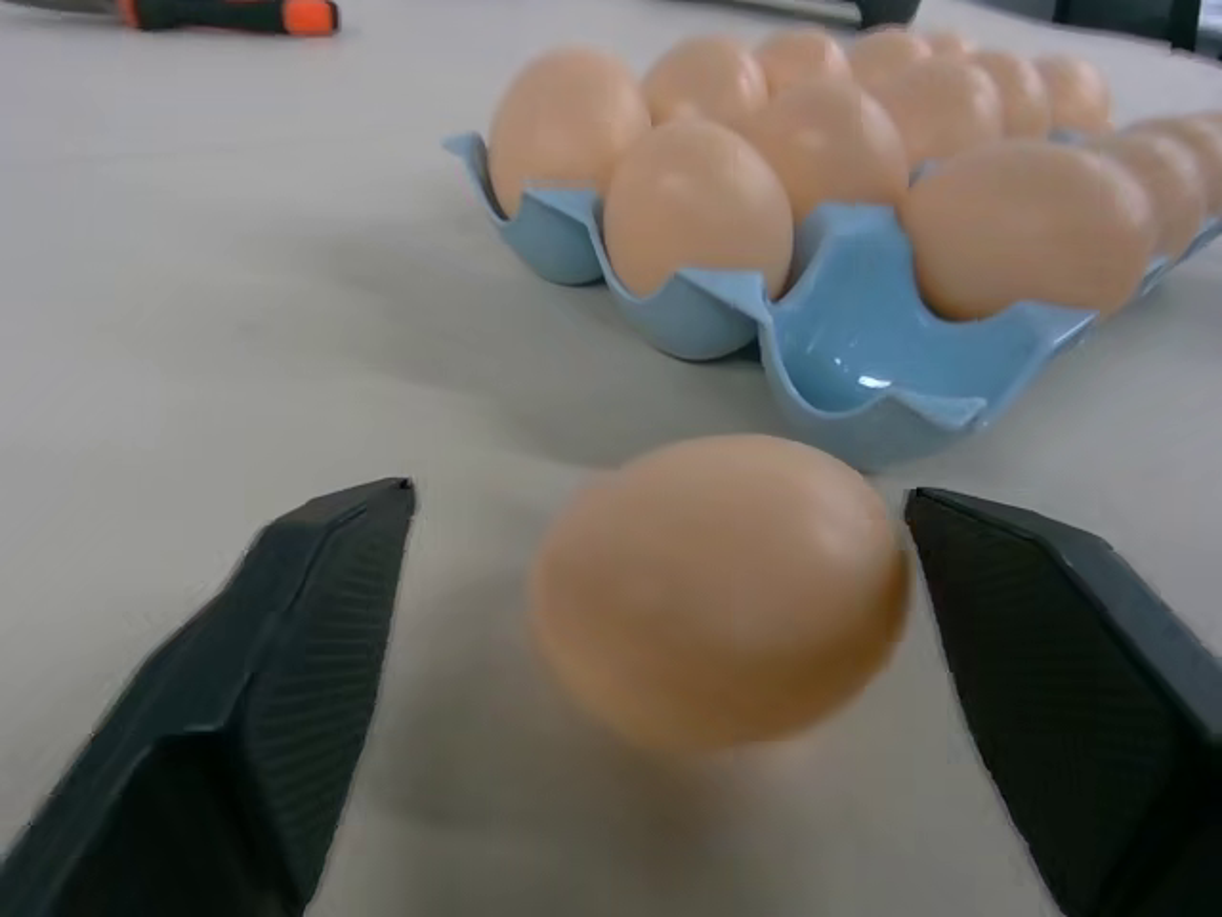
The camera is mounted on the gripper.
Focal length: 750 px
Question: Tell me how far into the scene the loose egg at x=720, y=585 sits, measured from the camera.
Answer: about 0.08 m

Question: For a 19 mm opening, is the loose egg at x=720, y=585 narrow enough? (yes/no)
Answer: no

